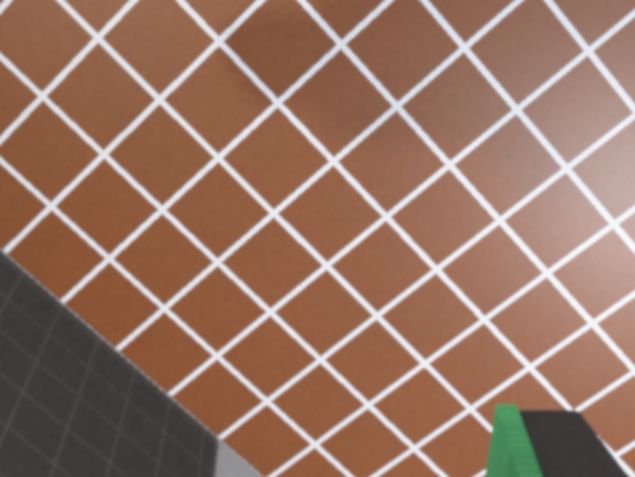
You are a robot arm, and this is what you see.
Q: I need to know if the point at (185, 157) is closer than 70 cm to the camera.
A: Yes
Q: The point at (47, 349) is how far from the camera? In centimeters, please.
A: 67.8
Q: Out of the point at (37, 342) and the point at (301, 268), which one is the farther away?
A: point at (37, 342)
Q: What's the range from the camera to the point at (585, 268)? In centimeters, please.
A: 31.3
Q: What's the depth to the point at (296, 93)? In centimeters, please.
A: 28.7
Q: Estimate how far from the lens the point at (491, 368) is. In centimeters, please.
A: 32.7
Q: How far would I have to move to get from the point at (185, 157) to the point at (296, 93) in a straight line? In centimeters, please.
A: 4.0
